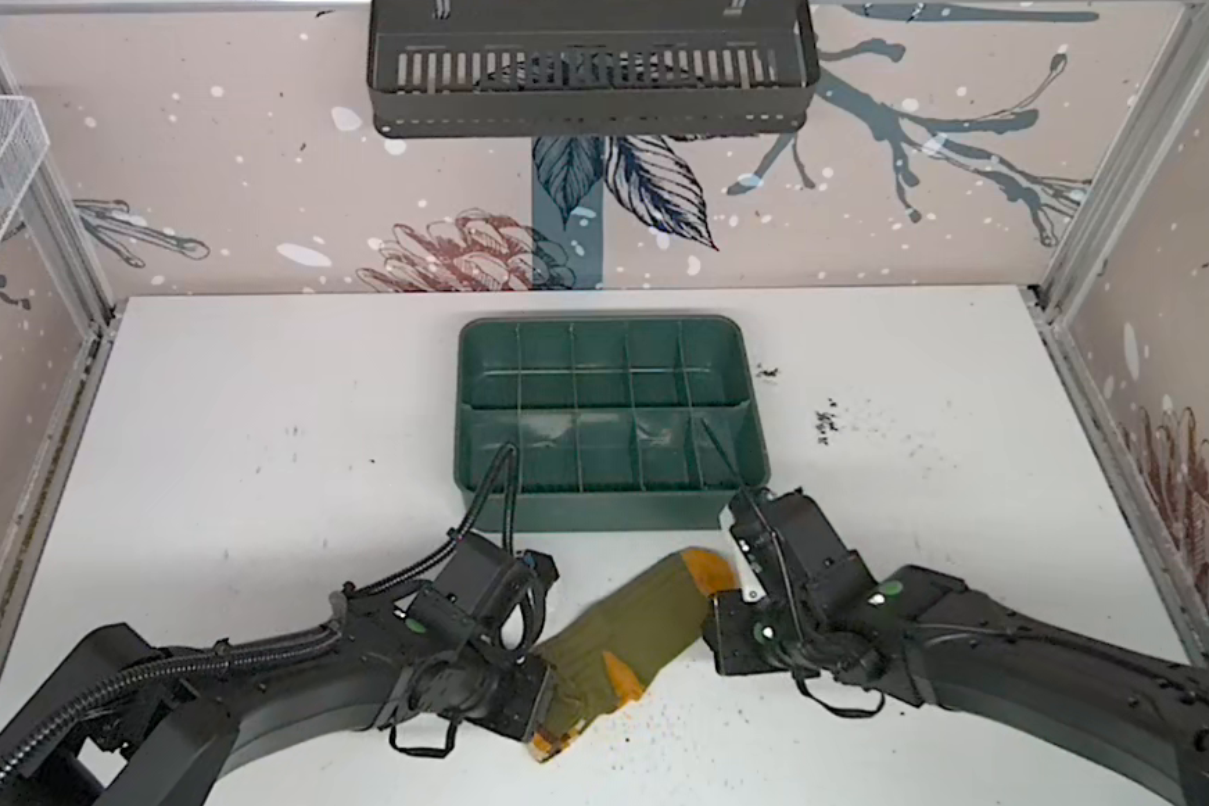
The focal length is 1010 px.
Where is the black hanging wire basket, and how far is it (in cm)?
(447, 61), 95.2 cm
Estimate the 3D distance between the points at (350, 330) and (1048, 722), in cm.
89.4
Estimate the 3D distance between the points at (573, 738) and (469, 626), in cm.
23.2
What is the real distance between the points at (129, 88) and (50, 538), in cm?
47.1
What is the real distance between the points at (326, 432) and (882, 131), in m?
0.691
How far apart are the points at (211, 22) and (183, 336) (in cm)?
39.4
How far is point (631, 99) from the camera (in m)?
1.061
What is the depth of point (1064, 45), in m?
1.023
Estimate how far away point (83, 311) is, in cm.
123.5
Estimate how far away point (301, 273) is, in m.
1.231
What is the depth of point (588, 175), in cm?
114.9
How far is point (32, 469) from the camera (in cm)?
112.9
